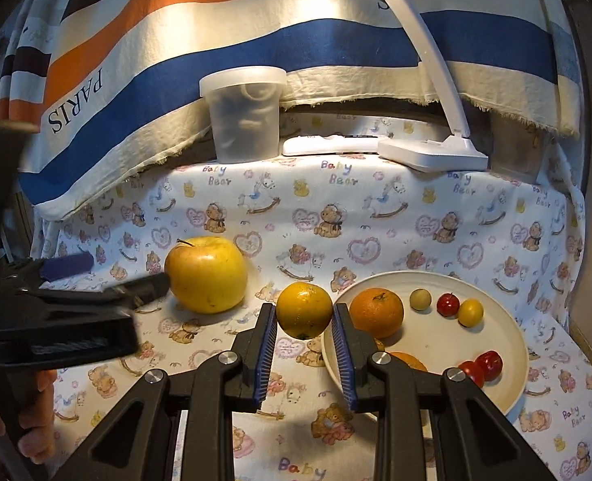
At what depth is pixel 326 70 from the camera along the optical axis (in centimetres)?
23.8

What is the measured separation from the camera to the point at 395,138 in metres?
0.309

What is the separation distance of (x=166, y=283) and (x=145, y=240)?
8.65 inches

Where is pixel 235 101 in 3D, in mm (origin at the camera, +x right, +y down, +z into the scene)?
(-65, -148, 231)

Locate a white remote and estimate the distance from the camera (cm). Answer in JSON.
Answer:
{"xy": [330, 144], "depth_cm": 27.6}

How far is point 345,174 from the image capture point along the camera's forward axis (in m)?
0.236

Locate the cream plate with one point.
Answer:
[503,382]

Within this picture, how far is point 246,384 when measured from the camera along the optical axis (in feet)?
0.223

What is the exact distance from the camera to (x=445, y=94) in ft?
0.696

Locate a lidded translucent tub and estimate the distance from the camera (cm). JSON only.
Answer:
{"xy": [244, 114], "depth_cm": 24.1}

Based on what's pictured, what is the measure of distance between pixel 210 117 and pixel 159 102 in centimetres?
6.6

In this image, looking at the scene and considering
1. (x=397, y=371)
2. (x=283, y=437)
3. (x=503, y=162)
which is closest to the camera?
(x=397, y=371)

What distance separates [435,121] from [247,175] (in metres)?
0.283

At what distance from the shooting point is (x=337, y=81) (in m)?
0.247

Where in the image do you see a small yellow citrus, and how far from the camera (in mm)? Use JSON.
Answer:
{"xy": [305, 309], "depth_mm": 109}

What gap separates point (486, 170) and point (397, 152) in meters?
0.125

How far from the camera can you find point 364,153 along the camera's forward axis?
0.931ft

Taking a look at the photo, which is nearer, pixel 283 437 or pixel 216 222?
pixel 283 437

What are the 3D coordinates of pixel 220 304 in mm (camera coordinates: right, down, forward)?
(-76, 64, 237)

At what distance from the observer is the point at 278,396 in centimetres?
16.4

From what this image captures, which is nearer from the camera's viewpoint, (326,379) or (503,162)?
(326,379)
